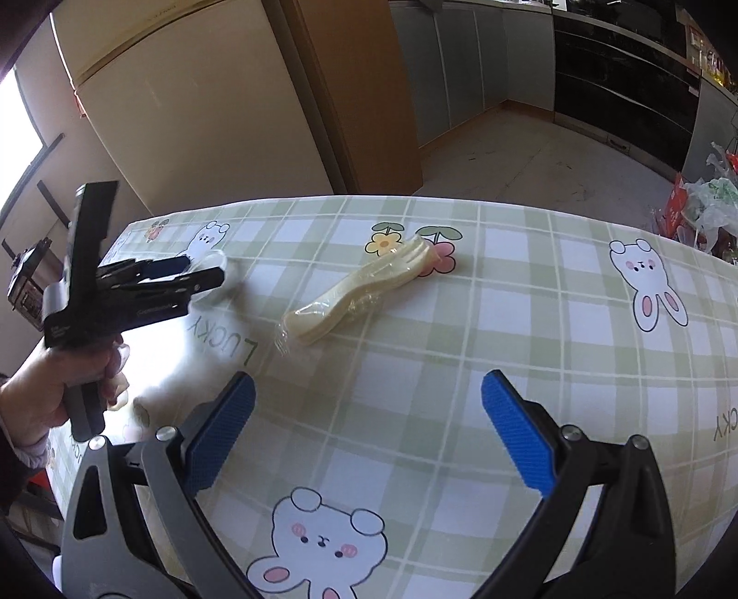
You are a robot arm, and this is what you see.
how far the beige refrigerator at (x=184, y=115) from the spot at (x=264, y=189)
Reply in plain English. Around 12.0 in.
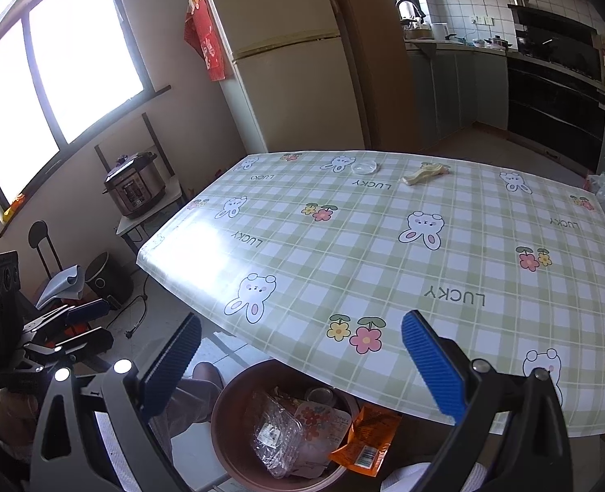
how far the fridge at (x=294, y=84) from the bin at (x=220, y=402)
Reply in plain English. Around 39.7 in.
